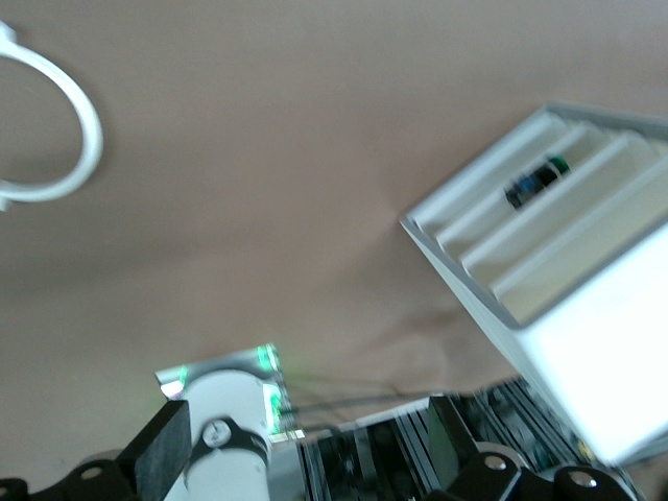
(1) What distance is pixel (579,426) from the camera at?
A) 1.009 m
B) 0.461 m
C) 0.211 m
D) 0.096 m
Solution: B
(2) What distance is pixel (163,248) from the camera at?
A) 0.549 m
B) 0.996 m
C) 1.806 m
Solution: A
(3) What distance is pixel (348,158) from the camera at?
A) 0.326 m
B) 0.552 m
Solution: B
